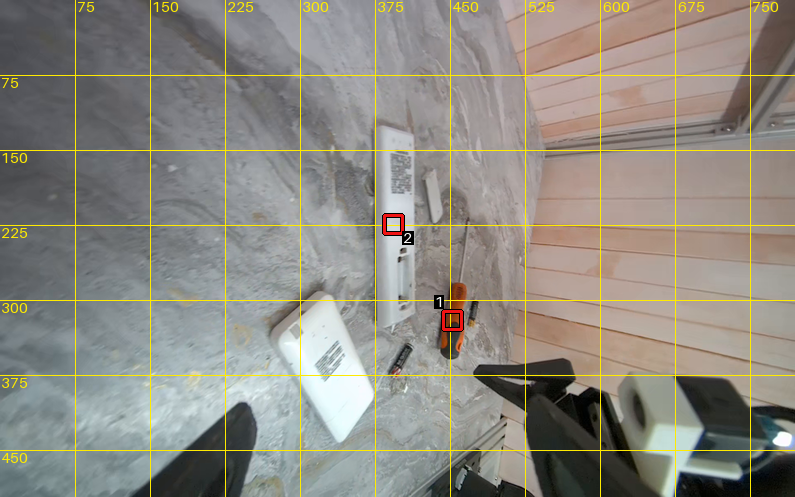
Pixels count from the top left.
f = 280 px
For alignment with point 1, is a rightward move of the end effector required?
yes
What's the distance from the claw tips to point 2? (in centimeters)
19.3 cm
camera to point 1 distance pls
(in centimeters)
39.8 cm
